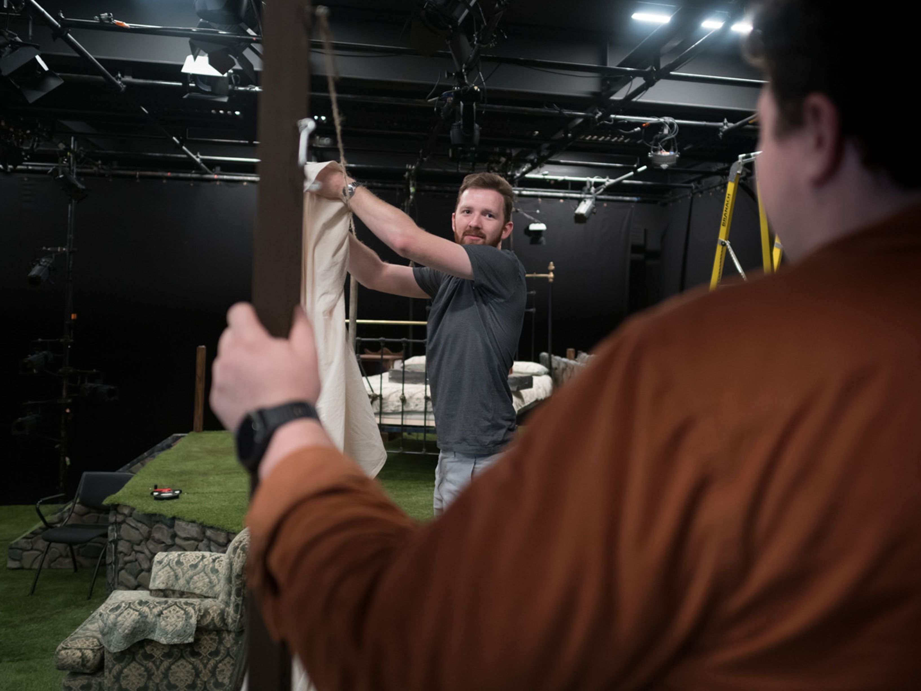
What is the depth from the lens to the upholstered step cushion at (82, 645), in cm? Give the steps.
Edges: (93, 611), (93, 672)
True size parallel to the image plane: about 29.9 cm
Apparent size = 672 - 611 = 61 px
Focal length: about 670 px
Distance from the camera = focal length * true size / apparent size = 670 * 29.9 / 61 = 328.4 cm
